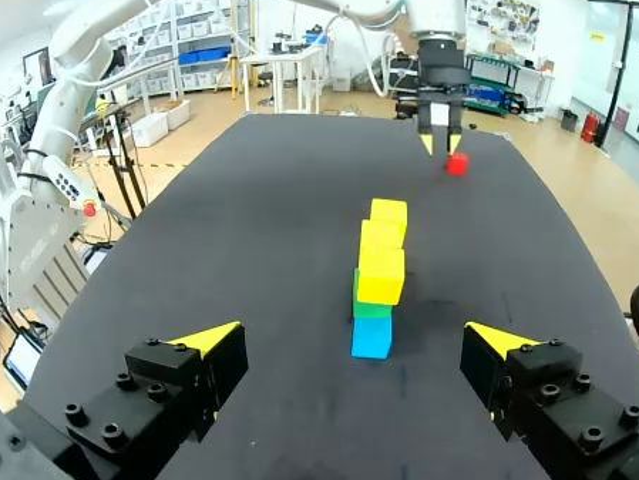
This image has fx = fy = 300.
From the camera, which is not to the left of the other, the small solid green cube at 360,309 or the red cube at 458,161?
The red cube
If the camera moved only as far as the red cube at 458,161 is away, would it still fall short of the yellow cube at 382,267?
No
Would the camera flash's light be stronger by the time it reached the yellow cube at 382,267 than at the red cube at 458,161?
Yes
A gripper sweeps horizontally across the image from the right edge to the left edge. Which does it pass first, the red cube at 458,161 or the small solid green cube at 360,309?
The red cube
